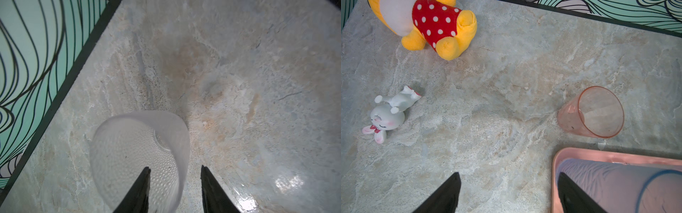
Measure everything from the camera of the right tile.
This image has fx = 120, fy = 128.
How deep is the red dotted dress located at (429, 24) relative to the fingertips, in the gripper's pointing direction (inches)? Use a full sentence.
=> To be level with the red dotted dress located at (429, 24), the gripper must still advance 7.2 in.
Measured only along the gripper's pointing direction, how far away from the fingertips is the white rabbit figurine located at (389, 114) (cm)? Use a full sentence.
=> Moving straight along its axis, the tool tip reaches the level of the white rabbit figurine located at (389, 114) after 10.7 cm.
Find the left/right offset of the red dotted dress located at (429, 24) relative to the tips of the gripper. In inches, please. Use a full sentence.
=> Centering the tool tip on the red dotted dress located at (429, 24) calls for a sideways translation of 5.2 in left.
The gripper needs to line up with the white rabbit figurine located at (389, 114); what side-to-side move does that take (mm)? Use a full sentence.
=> The arm's lateral step to align the jaws with the white rabbit figurine located at (389, 114) is 188 mm left.
